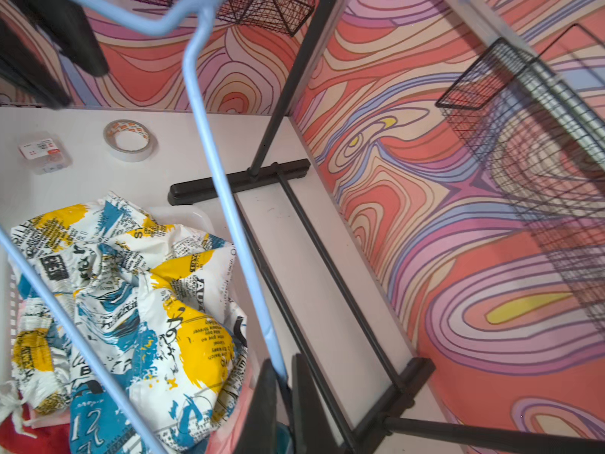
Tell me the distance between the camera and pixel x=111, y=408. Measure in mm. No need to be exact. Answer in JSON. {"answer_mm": 220}
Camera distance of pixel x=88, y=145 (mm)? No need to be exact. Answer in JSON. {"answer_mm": 482}
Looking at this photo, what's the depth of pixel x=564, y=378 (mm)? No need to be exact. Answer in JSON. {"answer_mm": 465}
